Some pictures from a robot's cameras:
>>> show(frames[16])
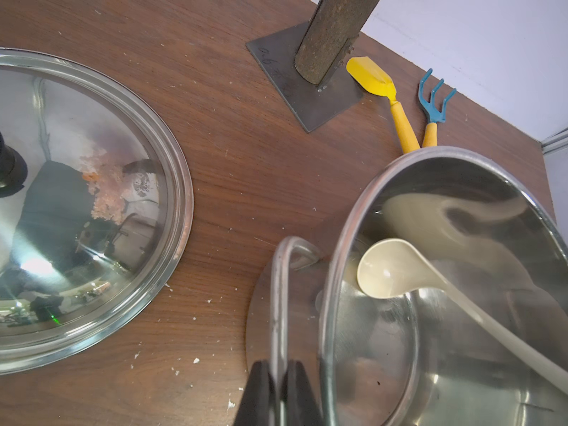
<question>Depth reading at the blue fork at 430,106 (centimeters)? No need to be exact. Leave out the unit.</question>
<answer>51</answer>
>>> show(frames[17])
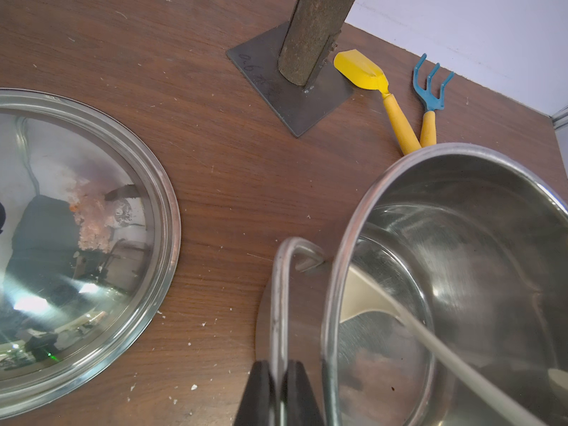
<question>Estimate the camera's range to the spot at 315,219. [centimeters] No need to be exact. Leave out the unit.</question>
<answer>33</answer>
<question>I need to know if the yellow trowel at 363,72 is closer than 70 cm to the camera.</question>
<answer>yep</answer>
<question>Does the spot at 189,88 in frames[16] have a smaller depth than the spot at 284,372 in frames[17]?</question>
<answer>nope</answer>
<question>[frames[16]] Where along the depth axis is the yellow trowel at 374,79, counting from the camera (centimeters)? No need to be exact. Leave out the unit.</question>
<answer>42</answer>
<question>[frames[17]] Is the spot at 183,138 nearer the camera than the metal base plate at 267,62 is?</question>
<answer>yep</answer>
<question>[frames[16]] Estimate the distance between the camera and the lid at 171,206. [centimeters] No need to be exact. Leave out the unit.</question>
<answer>25</answer>
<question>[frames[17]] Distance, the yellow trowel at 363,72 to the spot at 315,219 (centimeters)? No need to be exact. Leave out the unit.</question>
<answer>25</answer>
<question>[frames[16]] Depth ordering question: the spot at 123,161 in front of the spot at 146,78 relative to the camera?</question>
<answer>yep</answer>
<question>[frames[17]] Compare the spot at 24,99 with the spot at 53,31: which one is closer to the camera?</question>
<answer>spot at 24,99</answer>
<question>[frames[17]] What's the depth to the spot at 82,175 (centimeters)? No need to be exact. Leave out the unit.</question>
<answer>24</answer>
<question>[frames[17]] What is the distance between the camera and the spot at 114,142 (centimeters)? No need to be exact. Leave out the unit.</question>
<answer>26</answer>
